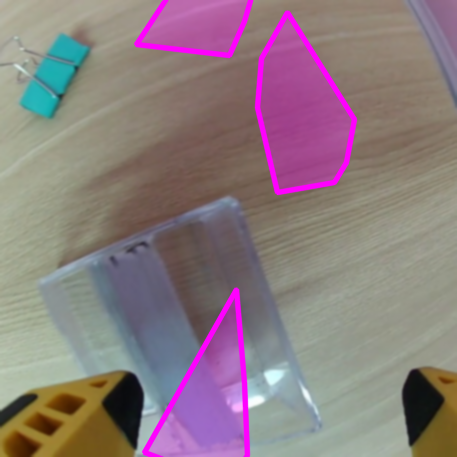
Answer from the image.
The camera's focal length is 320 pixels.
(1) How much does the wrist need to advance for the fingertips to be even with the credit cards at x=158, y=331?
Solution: 17 mm
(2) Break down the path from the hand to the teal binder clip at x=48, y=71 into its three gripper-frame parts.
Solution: 135 mm left, then 113 mm up, then 104 mm forward
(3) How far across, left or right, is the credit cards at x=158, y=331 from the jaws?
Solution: 40 mm left
